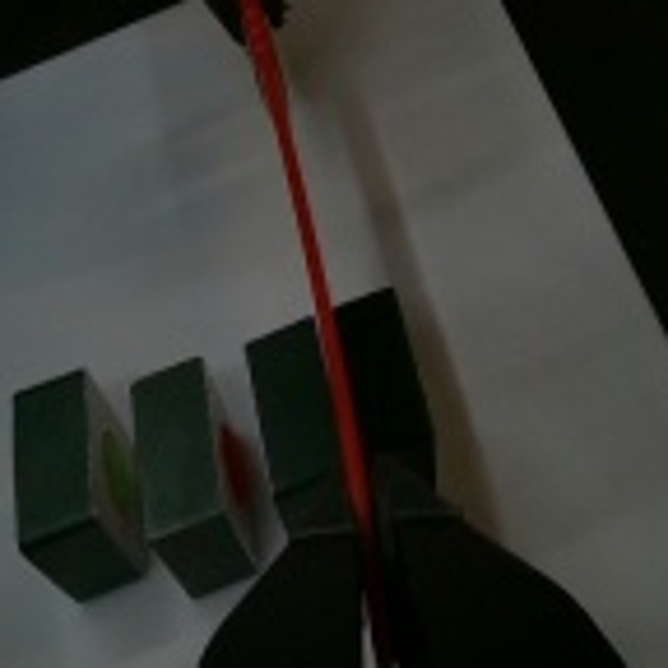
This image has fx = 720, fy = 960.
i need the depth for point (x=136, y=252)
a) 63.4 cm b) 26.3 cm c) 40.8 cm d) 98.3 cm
b
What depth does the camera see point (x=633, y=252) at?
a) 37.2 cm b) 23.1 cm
b
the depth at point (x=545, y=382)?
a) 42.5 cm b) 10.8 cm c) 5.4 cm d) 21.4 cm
d
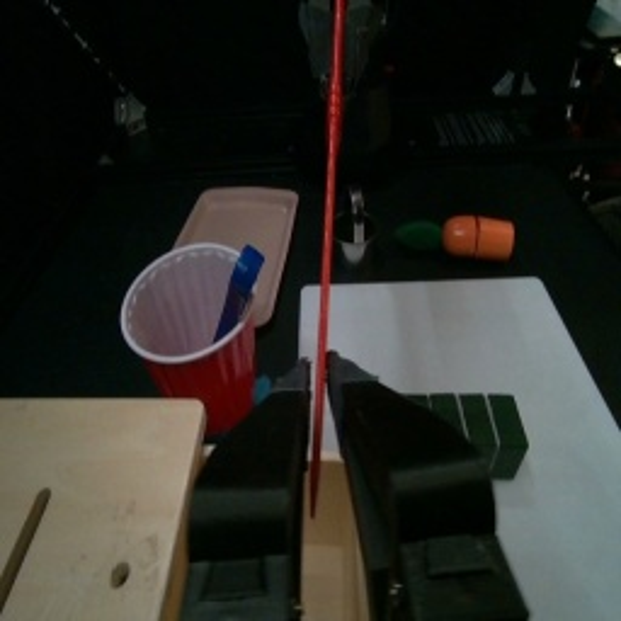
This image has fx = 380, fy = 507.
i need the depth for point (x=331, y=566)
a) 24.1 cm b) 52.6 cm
a
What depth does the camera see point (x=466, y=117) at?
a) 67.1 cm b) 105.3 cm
a
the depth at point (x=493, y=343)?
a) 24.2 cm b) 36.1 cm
b
